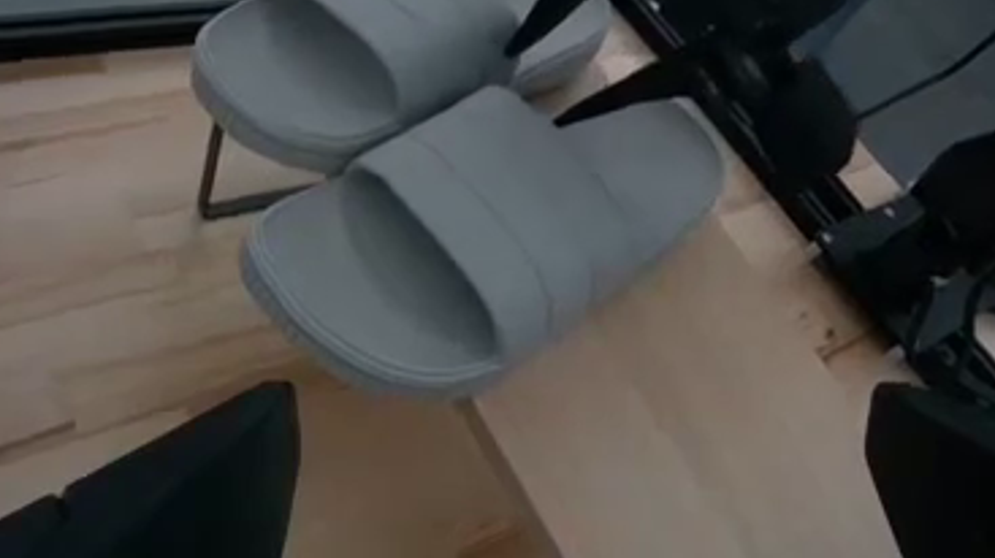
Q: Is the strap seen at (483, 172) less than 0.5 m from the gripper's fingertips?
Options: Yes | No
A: Yes
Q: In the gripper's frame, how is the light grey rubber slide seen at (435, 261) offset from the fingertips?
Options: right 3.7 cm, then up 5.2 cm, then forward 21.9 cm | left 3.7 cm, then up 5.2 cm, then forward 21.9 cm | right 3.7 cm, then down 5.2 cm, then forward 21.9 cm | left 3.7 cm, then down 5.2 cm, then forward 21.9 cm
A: left 3.7 cm, then down 5.2 cm, then forward 21.9 cm
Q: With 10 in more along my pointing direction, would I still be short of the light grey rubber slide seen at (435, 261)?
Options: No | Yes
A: No
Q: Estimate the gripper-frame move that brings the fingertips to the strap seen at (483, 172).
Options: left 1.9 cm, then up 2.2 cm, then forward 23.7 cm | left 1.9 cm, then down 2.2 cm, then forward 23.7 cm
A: left 1.9 cm, then down 2.2 cm, then forward 23.7 cm
